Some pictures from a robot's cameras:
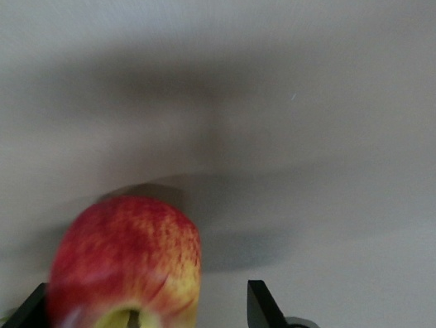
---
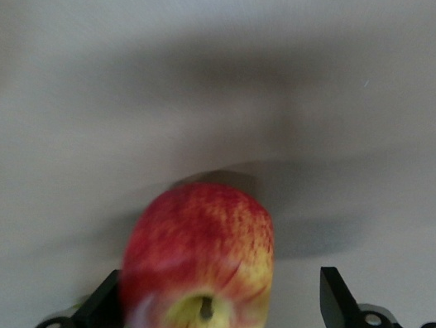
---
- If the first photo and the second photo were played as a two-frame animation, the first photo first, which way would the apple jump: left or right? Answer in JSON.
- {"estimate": "right"}
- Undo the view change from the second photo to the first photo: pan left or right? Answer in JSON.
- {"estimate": "left"}
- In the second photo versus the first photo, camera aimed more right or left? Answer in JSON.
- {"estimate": "left"}
